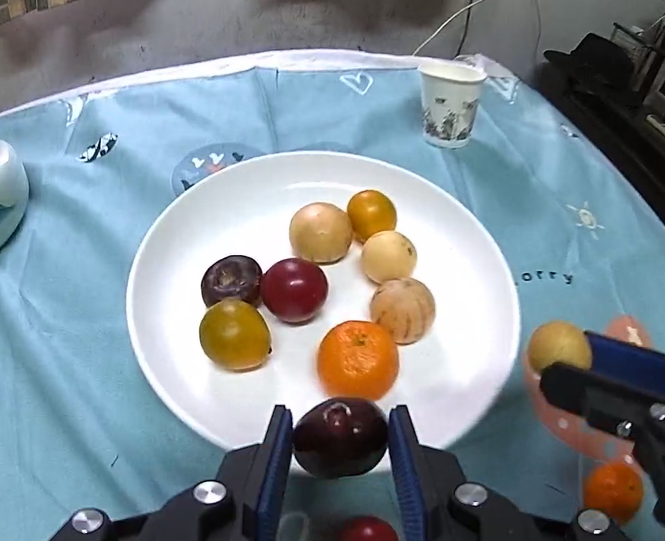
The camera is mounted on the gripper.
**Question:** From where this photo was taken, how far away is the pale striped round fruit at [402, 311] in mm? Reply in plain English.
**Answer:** That's 239 mm.

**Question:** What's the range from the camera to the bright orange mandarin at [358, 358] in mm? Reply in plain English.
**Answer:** 210 mm.

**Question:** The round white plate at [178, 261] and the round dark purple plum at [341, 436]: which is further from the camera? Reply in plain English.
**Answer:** It's the round white plate.

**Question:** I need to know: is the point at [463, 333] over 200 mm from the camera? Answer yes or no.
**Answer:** yes

